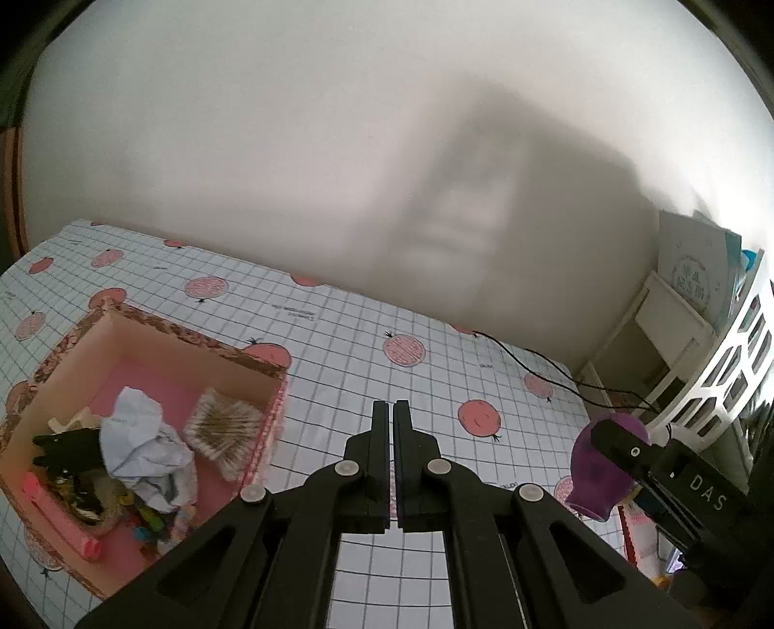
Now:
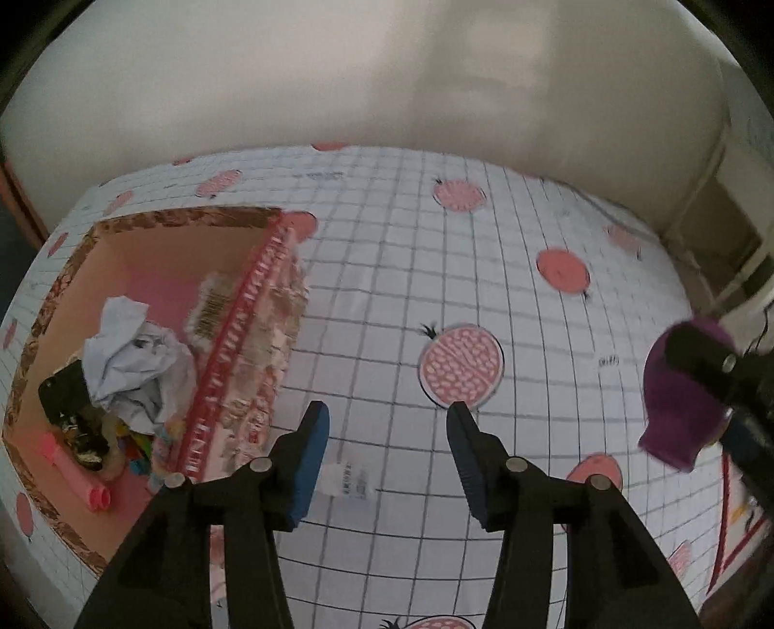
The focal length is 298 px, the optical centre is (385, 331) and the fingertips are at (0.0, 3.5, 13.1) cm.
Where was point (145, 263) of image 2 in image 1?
[147, 356]
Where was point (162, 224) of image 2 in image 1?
[176, 336]
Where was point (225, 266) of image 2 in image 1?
[222, 387]
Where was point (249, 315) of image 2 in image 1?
[263, 446]
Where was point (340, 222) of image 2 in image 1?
[309, 363]
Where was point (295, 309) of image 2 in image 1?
[278, 436]
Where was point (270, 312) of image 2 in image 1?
[270, 442]
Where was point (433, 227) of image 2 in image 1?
[381, 378]
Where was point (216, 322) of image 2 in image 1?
[215, 434]
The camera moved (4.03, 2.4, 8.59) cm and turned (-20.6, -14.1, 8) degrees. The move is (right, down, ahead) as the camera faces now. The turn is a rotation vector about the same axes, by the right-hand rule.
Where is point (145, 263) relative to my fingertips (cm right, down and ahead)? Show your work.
Match in image 1: (147, 356)
Lens distortion: too large to triangulate
Estimated depth ~ 20.8 cm
Right of the camera ~ -22.6 cm
Down from the camera ~ -6.4 cm
From the fingertips = (right, down, depth) - fingertips = (-22.6, -6.4, 20.8) - (0.0, 3.5, 13.1) = (-22.6, -9.9, 7.7) cm
If I closed now, would that point be between the fingertips? no
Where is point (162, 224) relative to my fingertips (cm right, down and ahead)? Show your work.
Match in image 1: (176, 336)
Lens distortion: too large to triangulate
Estimated depth ~ 17.4 cm
Right of the camera ~ -17.5 cm
Down from the camera ~ -8.4 cm
From the fingertips = (right, down, depth) - fingertips = (-17.5, -8.4, 17.4) - (0.0, 3.5, 13.1) = (-17.5, -11.9, 4.3) cm
If I closed now, would that point be between the fingertips? no
